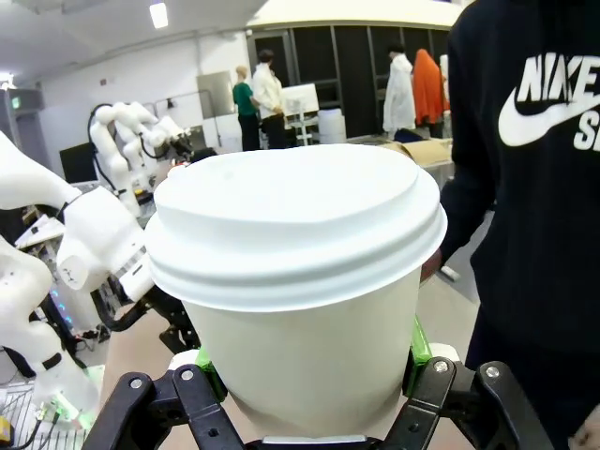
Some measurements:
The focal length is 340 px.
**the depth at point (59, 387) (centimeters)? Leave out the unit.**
62

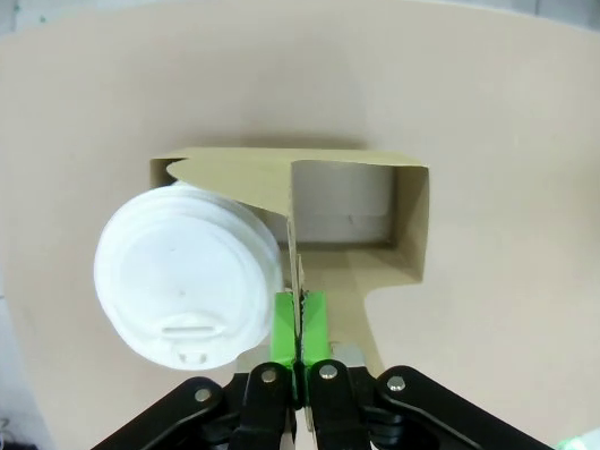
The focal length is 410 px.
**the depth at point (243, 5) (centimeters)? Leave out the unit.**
35

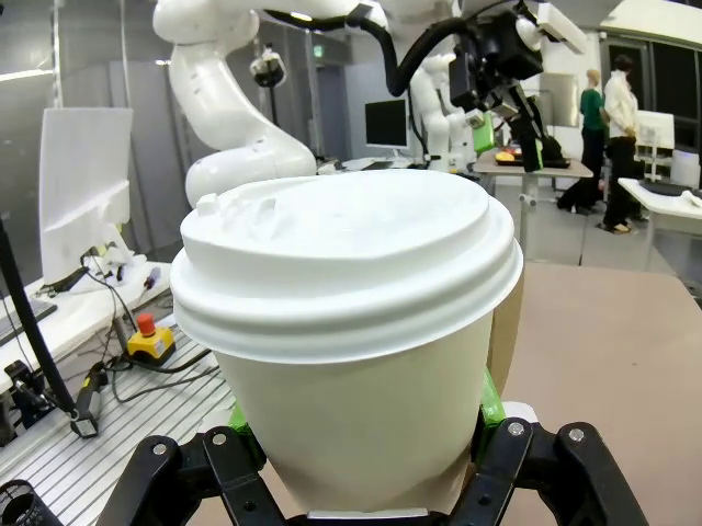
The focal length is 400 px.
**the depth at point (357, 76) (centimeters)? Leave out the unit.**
559

